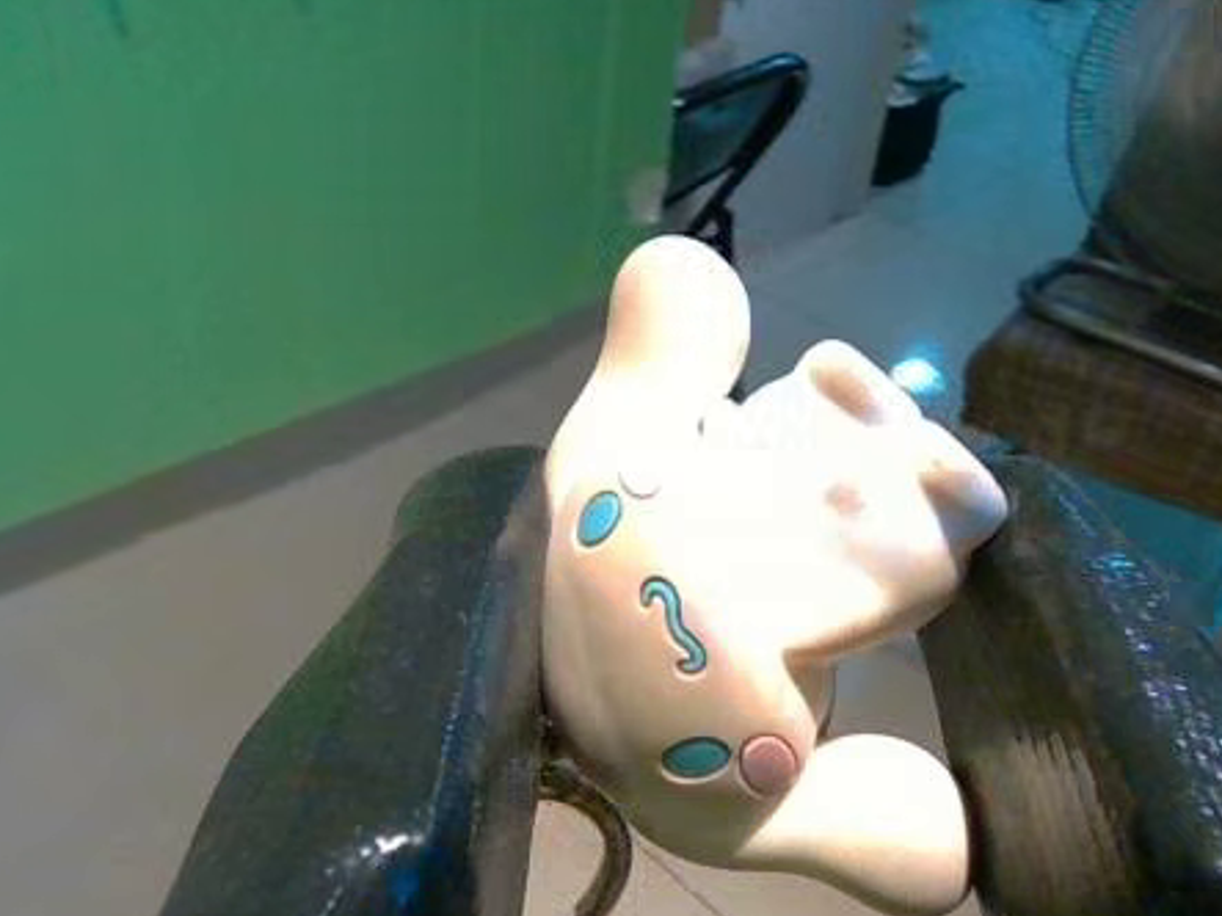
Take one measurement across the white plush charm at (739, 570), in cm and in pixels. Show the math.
Actual size ≈ 3.1 cm
Opposite edges: (549, 551), (952, 593)
Size in the image = sqrt((952 - 549)^2 + (593 - 551)^2) = 405 px
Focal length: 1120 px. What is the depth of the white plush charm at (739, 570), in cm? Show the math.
Depth = focal length * actual size / size in the image = 1120 * 3.1 / 405 = 8.6 cm
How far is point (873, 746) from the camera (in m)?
0.09
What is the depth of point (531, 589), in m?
0.08
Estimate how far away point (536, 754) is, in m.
0.08
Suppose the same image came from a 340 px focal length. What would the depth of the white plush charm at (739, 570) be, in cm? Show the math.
Depth = focal length * actual size / size in the image = 340 * 3.1 / 405 = 2.6 cm
